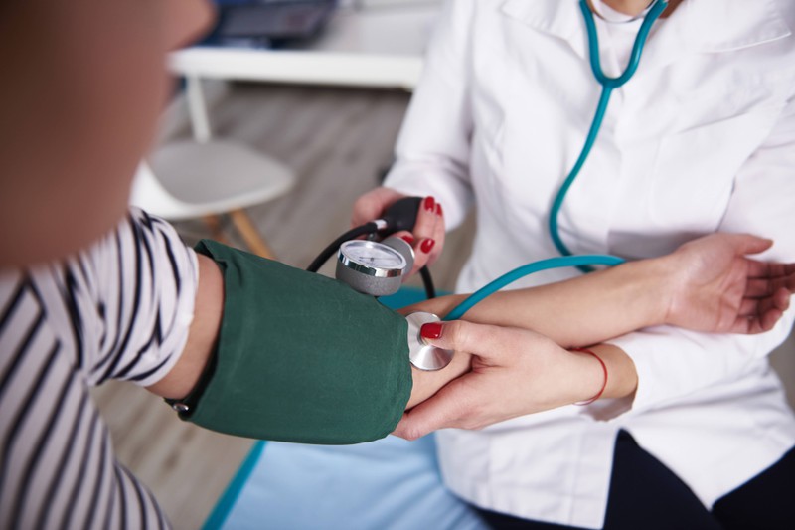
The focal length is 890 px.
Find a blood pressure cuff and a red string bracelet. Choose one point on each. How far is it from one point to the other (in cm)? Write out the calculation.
Blood pressure cuff: pixel (301, 357), depth ≈ 57.1 cm
Red string bracelet: pixel (605, 377), depth ≈ 73.9 cm
Offset across the image ≈ 23.8 cm
Depth offset = 73.9 - 57.1 = 16.8 cm
Straight-line distance = √(offset across the image² + depth offset²) = √(23.8² + 16.8²) = 29.1 cm
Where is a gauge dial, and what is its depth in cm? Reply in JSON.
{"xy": [372, 259], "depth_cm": 68.0}
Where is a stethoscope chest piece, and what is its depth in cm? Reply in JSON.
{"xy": [422, 348], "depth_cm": 67.6}
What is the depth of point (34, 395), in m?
0.478
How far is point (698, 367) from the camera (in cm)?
78.3
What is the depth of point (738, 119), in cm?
75.3
